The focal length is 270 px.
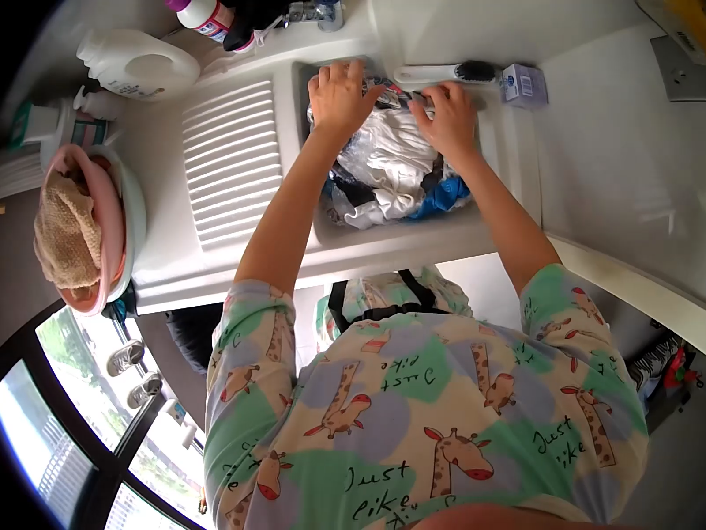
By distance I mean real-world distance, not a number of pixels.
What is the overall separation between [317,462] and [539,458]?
0.160 m

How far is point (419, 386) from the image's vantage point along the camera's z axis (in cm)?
21.8

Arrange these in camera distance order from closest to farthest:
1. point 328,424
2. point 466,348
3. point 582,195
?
point 328,424 → point 466,348 → point 582,195

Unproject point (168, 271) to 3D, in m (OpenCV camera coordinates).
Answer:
(-0.425, 0.016, 0.518)

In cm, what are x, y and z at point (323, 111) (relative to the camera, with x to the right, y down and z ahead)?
(-4.9, -22.2, 35.1)

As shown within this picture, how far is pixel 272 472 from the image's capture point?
143mm

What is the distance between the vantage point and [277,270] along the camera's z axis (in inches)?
12.25

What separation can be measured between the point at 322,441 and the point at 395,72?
0.518 metres

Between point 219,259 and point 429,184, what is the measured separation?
455mm

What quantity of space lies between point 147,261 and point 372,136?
57.5 centimetres

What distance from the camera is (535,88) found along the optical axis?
31.9 cm

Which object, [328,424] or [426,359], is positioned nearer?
[328,424]

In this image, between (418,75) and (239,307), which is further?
(418,75)

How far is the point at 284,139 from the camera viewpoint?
45.5 centimetres

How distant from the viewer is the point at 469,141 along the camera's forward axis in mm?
368

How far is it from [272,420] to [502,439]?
0.177 metres

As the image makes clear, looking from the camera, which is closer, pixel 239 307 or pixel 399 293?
pixel 239 307

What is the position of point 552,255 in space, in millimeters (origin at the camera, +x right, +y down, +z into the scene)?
(276, -13, 303)

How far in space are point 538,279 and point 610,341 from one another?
5.00 inches

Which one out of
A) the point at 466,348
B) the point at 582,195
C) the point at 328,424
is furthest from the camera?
the point at 582,195

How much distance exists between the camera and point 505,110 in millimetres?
407

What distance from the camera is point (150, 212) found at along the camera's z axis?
47.8cm

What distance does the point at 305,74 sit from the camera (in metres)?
0.460
